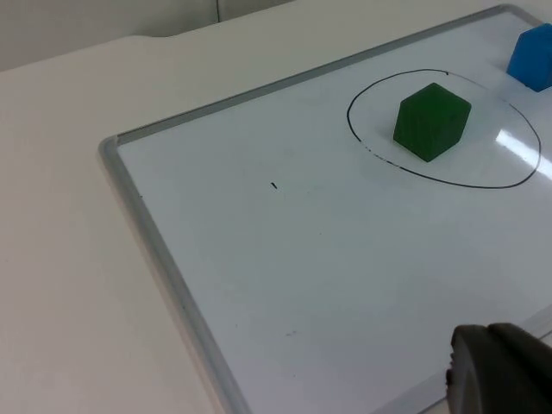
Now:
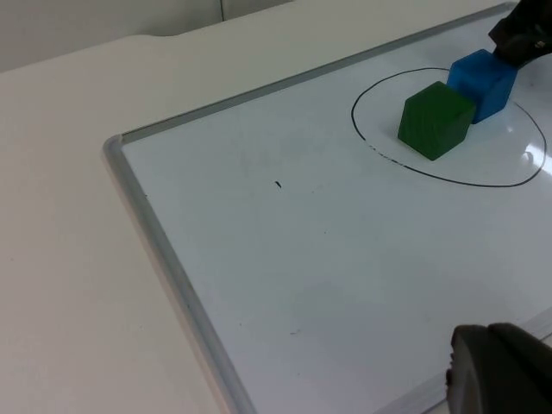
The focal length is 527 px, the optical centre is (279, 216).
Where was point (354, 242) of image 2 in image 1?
[349, 243]
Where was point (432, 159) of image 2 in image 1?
[427, 161]
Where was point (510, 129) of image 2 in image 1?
[504, 130]
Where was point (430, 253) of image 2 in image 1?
[425, 254]
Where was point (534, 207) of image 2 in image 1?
[529, 208]
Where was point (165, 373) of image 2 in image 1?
[159, 374]
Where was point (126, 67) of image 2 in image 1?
[123, 68]
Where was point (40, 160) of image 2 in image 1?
[36, 161]
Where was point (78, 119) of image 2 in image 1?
[75, 120]
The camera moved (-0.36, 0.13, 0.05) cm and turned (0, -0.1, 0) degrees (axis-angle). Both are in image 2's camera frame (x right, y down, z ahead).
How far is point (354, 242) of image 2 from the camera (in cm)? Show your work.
In image 1: (349, 243)
Lens distortion: small
Without the rotation = (349, 243) rotated by (0, 0.1, 0) degrees = (350, 243)
Disparity in x = 350 − 354 = -4 px, too small to triangulate
Estimated depth ≈ 47.8 cm
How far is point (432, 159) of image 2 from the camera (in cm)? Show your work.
In image 1: (427, 161)
Lens distortion: small
Without the rotation = (427, 161) rotated by (0, 0.1, 0) degrees = (428, 161)
Disparity in x = 428 − 432 = -4 px, too small to triangulate
Estimated depth ≈ 54.4 cm
